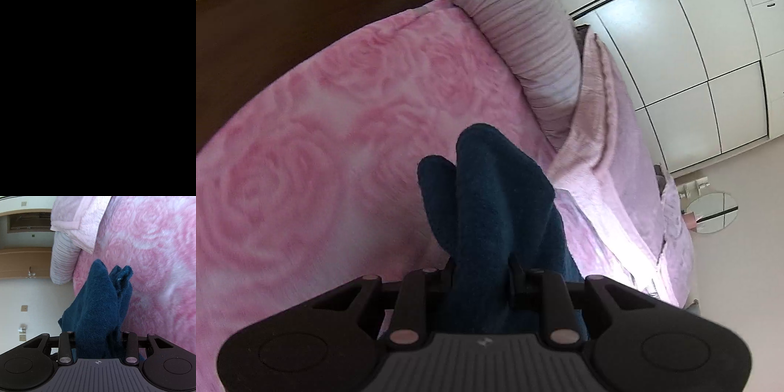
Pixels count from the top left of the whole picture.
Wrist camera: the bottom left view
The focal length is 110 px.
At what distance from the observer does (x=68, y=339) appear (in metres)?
0.082

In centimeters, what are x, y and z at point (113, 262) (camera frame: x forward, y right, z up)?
(25.9, 3.7, 7.5)

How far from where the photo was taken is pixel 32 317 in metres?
1.108

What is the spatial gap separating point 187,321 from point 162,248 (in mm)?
110

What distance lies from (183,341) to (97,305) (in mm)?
123

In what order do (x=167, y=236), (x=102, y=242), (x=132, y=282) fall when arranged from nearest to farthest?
(x=167, y=236) → (x=132, y=282) → (x=102, y=242)

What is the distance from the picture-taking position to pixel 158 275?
149 millimetres

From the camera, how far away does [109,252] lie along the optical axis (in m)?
0.276

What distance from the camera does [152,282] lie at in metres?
0.161

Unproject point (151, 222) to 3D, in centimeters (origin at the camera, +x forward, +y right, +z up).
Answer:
(14.9, 9.1, 12.6)

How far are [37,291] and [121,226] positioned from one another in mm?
1360

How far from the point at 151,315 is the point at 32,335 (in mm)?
1242

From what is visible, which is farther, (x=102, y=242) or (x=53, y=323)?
(x=53, y=323)

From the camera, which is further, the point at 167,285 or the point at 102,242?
the point at 102,242

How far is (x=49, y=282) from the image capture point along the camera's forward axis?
4.673 feet

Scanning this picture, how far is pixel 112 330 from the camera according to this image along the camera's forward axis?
0.316 ft

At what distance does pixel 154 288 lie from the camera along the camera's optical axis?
6.15 inches
